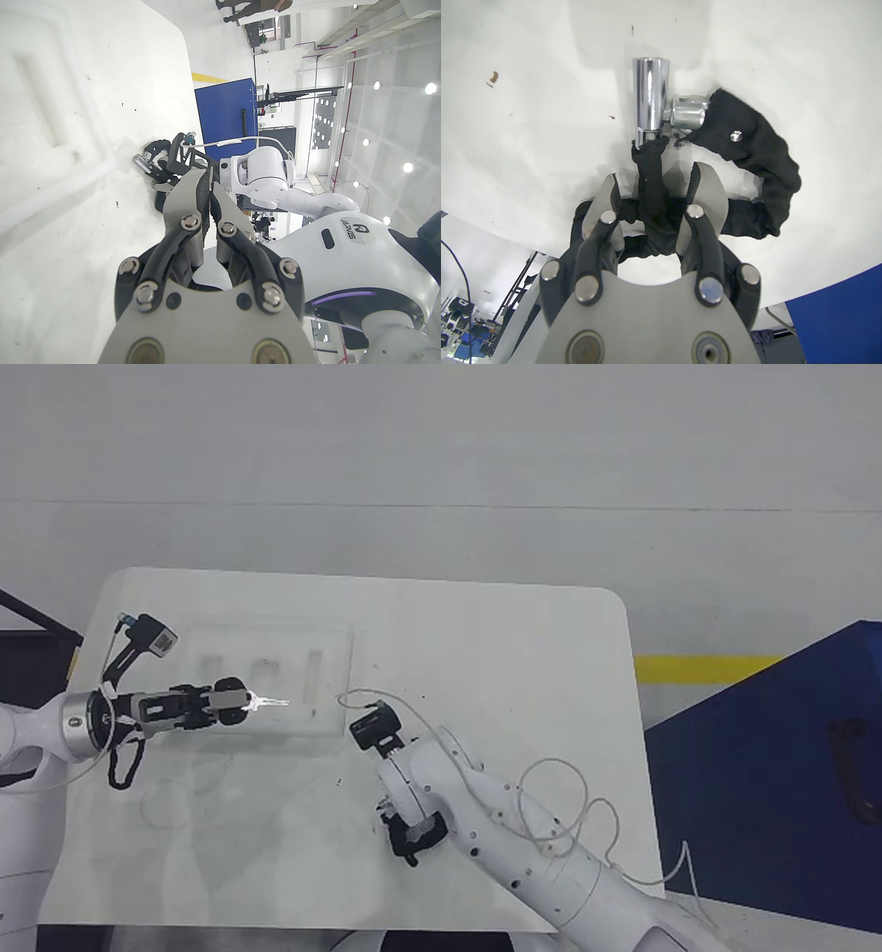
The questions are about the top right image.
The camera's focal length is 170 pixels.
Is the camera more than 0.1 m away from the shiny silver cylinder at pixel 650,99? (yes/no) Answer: no
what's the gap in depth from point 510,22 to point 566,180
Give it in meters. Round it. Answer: 0.06
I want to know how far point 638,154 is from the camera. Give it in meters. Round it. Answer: 0.10
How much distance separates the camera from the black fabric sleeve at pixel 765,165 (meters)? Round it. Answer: 0.10
